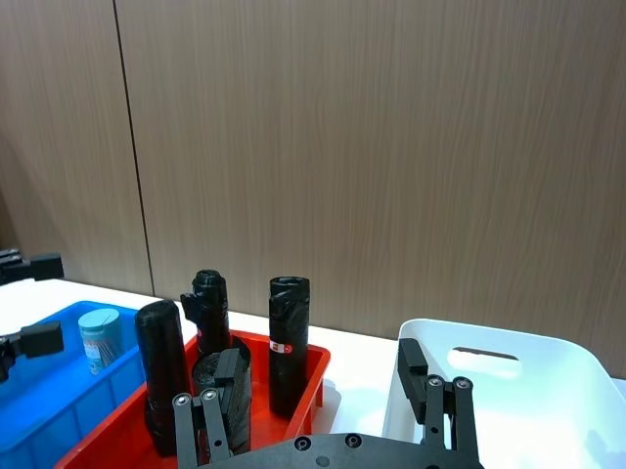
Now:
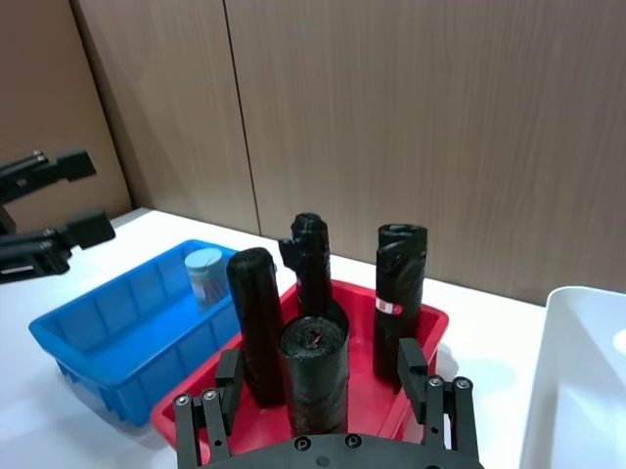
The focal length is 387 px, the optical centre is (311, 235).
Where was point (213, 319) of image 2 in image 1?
[113, 375]
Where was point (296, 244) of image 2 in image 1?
[198, 298]
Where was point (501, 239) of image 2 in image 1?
[369, 288]
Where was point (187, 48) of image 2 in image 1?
[84, 117]
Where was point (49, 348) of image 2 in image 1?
out of view
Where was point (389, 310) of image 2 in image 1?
[281, 350]
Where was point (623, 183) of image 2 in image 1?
[445, 241]
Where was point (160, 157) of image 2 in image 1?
[43, 219]
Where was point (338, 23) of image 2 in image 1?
[232, 111]
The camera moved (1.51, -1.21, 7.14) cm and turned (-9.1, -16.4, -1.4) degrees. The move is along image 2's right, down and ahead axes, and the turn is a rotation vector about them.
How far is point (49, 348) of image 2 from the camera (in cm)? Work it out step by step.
Same point in image 1: out of view, so can't triangulate
Estimated depth ≈ 39.1 cm
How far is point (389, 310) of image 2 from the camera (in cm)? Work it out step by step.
Same point in image 1: (281, 350)
Lens distortion: small
Corrected for the turn = (281, 350) rotated by (9.1, 16.4, 1.4) degrees = (390, 287)
Shift in y = 287 - 310 = -23 px
Pixels from centre = 287 - 235 = 52 px
Depth = (focal length * move down - pixels from centre * move ahead) / shift = (387 * (-1.21) - 52 * 7.14) / (-23) = (-468.27 - 371.28) / (-23) = -839.55 / (-23) = 36.5 cm
